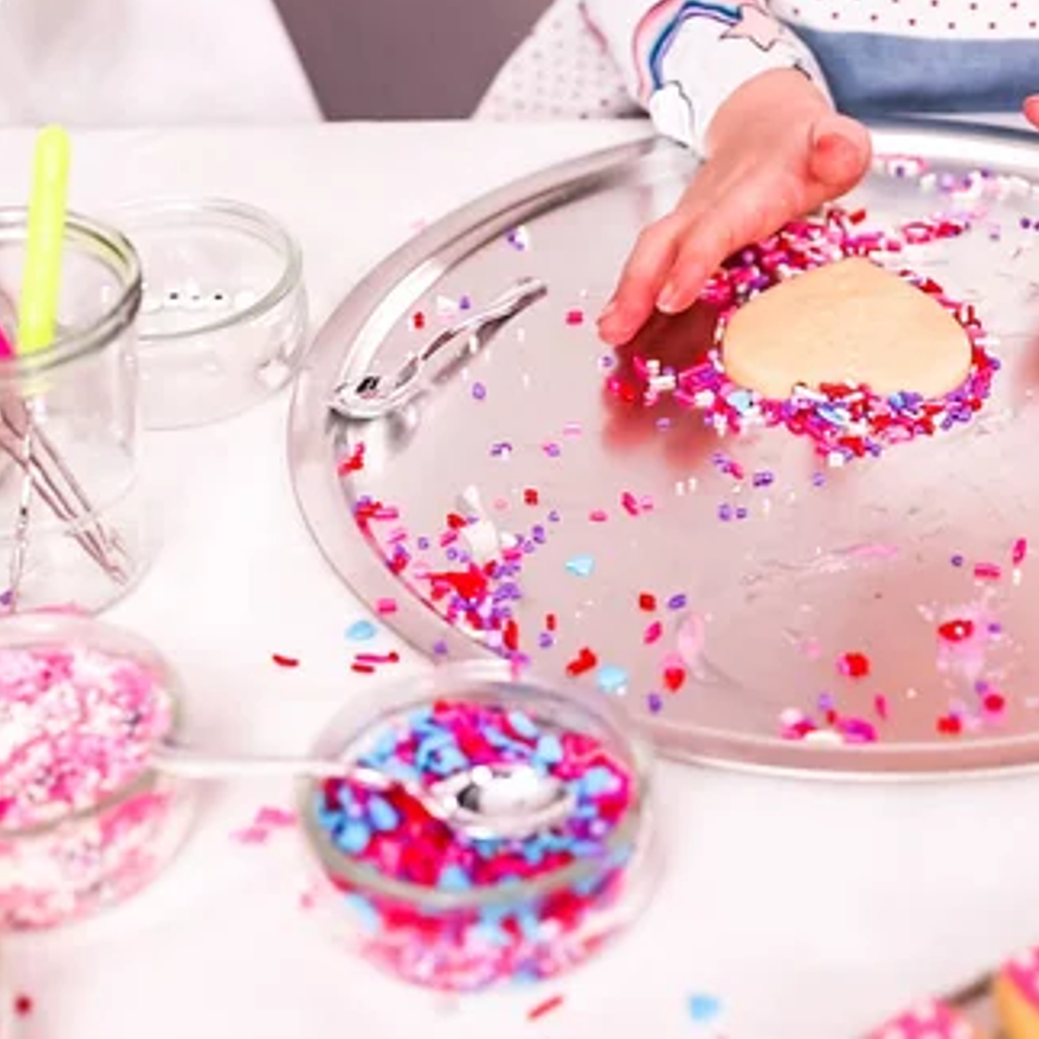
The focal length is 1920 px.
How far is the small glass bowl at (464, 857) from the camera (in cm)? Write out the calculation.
Edge pixels: (300, 821), (649, 821)
True span parallel to the image plane ≈ 10.9 cm
Span in pixels = 649 - 300 = 349 px
Depth = focal length · true span / span in pixels = 1920 · 10.9 / 349 = 60.0 cm
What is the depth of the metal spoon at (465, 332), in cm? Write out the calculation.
Edge pixels: (331, 413), (546, 289)
True span parallel to the image plane ≈ 11.3 cm
Span in pixels = √((546 - 331)² + (413 - 289)²) = 248 px
Depth = focal length · true span / span in pixels = 1920 · 11.3 / 248 = 87.5 cm
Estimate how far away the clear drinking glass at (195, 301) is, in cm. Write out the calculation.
Edge pixels: (207, 199), (207, 424)
True span parallel to the image plane ≈ 10.7 cm
Span in pixels = 424 - 199 = 225 px
Depth = focal length · true span / span in pixels = 1920 · 10.7 / 225 = 91.3 cm
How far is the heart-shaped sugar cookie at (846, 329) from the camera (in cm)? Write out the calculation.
Edge pixels: (720, 342), (971, 338)
True span parallel to the image plane ≈ 11.6 cm
Span in pixels = √((971 - 720)² + (342 - 338)²) = 251 px
Depth = focal length · true span / span in pixels = 1920 · 11.6 / 251 = 88.7 cm
